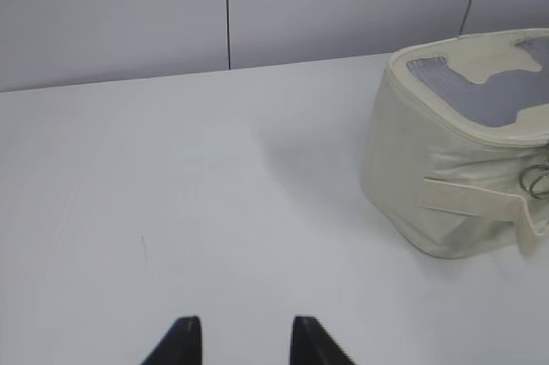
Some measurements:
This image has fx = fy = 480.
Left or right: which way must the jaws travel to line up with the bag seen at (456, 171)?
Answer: Going by the photo, right.
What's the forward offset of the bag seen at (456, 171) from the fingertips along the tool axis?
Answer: Around 280 mm to go.
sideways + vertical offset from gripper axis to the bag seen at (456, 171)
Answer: It's 175 mm right and 32 mm down.
